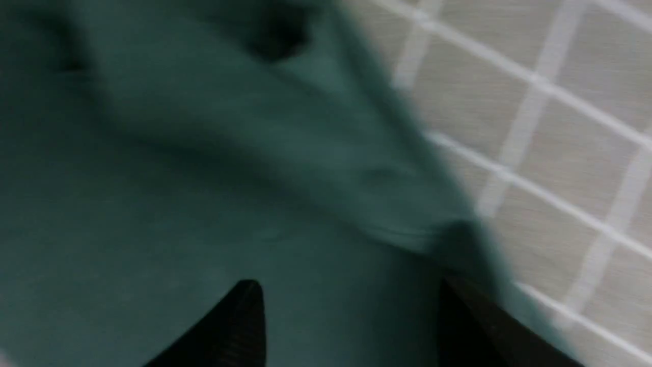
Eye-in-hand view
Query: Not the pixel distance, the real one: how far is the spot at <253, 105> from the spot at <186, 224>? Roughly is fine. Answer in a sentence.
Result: A string stretched from the spot at <253, 105> to the spot at <186, 224> would measure 5 cm.
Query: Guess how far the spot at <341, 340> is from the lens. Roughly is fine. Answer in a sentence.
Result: Looking through the camera, the spot at <341, 340> is about 20 cm away.
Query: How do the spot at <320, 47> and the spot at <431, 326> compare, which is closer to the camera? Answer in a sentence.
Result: Of the spot at <320, 47> and the spot at <431, 326>, the camera is closer to the spot at <320, 47>.
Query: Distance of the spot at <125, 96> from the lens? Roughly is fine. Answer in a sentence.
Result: In this image, the depth of the spot at <125, 96> is roughly 17 cm.
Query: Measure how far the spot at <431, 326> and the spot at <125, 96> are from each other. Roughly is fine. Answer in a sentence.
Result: The spot at <431, 326> and the spot at <125, 96> are 15 cm apart.
